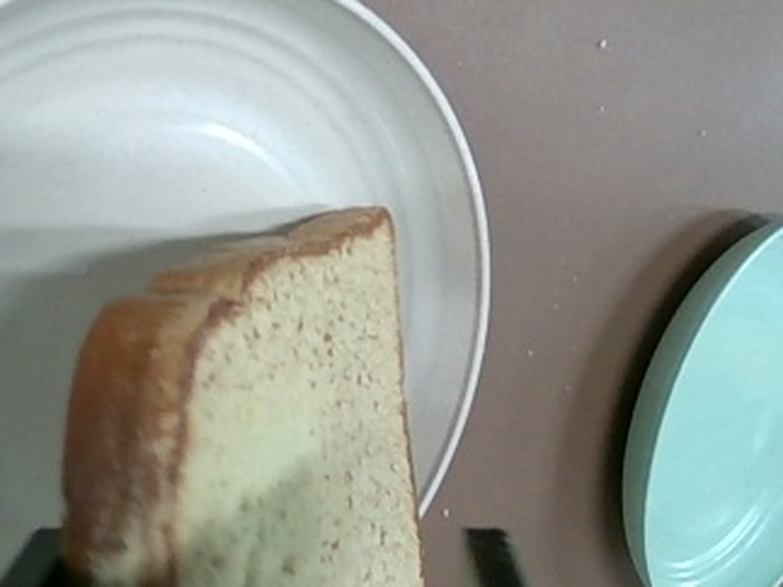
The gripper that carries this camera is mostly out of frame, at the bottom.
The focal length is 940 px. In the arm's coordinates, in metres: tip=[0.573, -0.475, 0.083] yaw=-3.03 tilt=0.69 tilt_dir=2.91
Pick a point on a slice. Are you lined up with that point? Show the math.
Slice: pixel (253, 508)
Where the gripper would land if lowered vertically: (271, 569)
Error right in the picture ≈ -0.006 m
Error up in the picture ≈ 0.017 m
Picture right, in the arm's axes = (cos(yaw), sin(yaw)) = (cos(-3.03), sin(-3.03)) = (-0.994, -0.111)
Picture up, in the arm's axes = (-sin(yaw), cos(yaw)) = (0.111, -0.994)
Move = error right * picture right + error up * picture up = -0.006 * (-0.994, -0.111) + 0.017 * (0.111, -0.994) = (0.008, -0.016) m
Target = tip + move = (0.573, -0.475) + (0.008, -0.016) = (0.581, -0.491) m
Length of the move = sqrt(0.008^2 + (-0.016)^2) = 0.018 m
Lined up (within 0.02 m)? 0.018 < 0.02, so yes
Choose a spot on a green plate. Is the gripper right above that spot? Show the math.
Green plate: pixel (752, 425)
Where the gripper would land if lowered vertically: (271, 569)
Error right in the picture ≈ 0.353 m
Error up in the picture ≈ -0.143 m (measured in the arm's xy plane; from this camera angle, the point appears above the landing spot)
Picture right, in the arm's axes = (cos(yaw), sin(yaw)) = (cos(-3.03), sin(-3.03)) = (-0.994, -0.111)
Picture up, in the arm's axes = (-sin(yaw), cos(yaw)) = (0.111, -0.994)
Move = error right * picture right + error up * picture up = 0.353 * (-0.994, -0.111) + (-0.143) * (0.111, -0.994) = (-0.367, 0.103) m
Target = tip + move = (0.573, -0.475) + (-0.367, 0.103) = (0.206, -0.372) m
Length of the move = sqrt((-0.367)^2 + 0.103^2) = 0.381 m
Lined up (within 0.02 m)? 0.381 >= 0.02, so no
